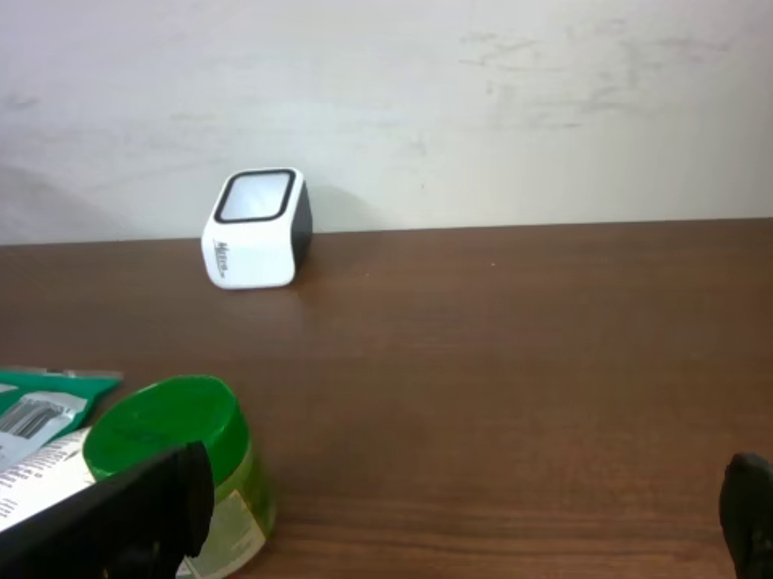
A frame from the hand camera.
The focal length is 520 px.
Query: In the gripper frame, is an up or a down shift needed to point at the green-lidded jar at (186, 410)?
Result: down
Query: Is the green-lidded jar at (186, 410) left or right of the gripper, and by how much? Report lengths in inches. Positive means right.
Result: -5.0
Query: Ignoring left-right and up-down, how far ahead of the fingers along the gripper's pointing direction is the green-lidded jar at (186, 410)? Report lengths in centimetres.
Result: 12.5
